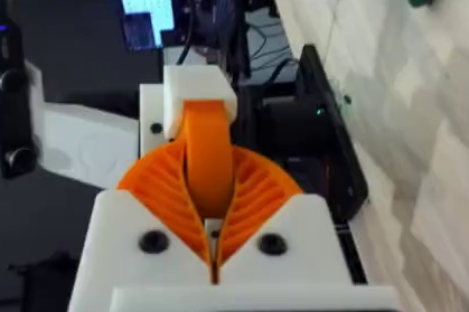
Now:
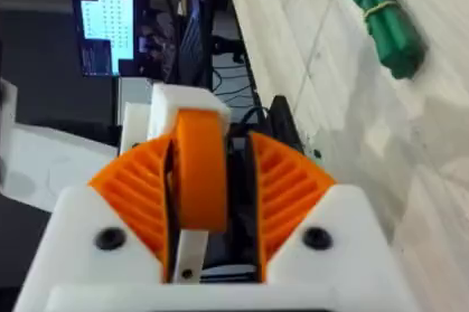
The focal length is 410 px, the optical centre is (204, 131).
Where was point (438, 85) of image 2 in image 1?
[457, 8]
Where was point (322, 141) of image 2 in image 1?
[352, 86]
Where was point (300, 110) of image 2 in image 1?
[329, 55]
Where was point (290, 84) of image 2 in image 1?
[318, 30]
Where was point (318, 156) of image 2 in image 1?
[348, 101]
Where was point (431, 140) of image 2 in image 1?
[454, 68]
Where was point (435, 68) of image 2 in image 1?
out of view
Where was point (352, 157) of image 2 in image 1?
[380, 97]
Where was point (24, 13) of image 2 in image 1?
out of view
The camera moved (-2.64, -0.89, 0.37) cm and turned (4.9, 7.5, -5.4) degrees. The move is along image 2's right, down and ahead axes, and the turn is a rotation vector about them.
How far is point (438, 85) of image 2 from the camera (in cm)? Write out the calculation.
Same point in image 1: (457, 8)
Lens distortion: small
Corrected for the turn = (457, 8) rotated by (-4.9, -7.5, 5.4) degrees = (392, 72)
Disparity in x = 392 - 438 = -46 px
Pixels from centre = 392 - 204 = 188 px
Depth = (focal length · move right - pixels from centre · move ahead) / disparity = (410 · (-2.64) - 188 · 0.37) / (-46) = (-1082.4 - 69.56) / (-46) = -1151.96 / (-46) = 25.0 cm
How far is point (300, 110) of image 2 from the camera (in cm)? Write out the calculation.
Same point in image 1: (329, 55)
Lens distortion: small
Corrected for the turn = (329, 55) rotated by (-4.9, -7.5, 5.4) degrees = (276, 102)
Disparity in x = 276 - 300 = -24 px
Pixels from centre = 276 - 204 = 72 px
Depth = (focal length · move right - pixels from centre · move ahead) / disparity = (410 · (-2.64) - 72 · 0.37) / (-24) = (-1082.4 - 26.64) / (-24) = -1109.04 / (-24) = 46.2 cm
